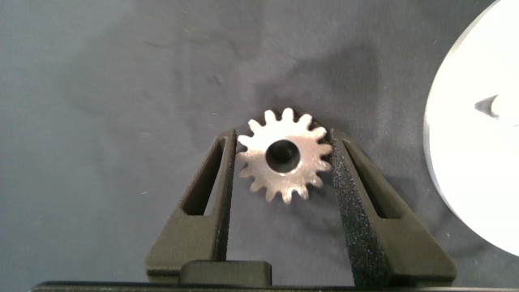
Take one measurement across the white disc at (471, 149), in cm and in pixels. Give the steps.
True span: about 9.5 cm
Edge pixels: (471, 23), (471, 228)
Span in pixels = 228 - 23 = 205 px
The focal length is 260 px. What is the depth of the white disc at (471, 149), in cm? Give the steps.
Distance = focal length * true span / span in pixels = 260 * 9.5 / 205 = 12.0 cm
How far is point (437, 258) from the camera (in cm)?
6.5
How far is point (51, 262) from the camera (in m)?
0.17
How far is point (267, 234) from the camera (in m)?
0.15
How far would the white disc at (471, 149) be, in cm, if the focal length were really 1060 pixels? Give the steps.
Distance = focal length * true span / span in pixels = 1060 * 9.5 / 205 = 49.1 cm
